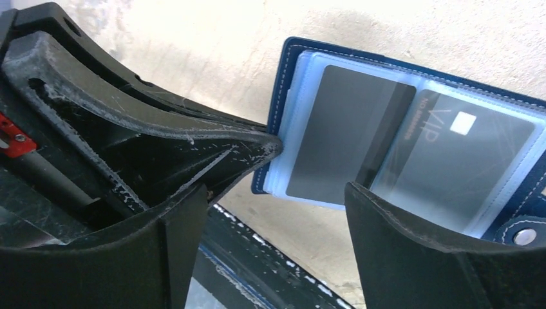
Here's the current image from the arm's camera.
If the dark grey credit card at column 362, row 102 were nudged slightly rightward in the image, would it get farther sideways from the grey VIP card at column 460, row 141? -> no
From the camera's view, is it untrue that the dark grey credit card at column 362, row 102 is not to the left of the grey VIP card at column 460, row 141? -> yes
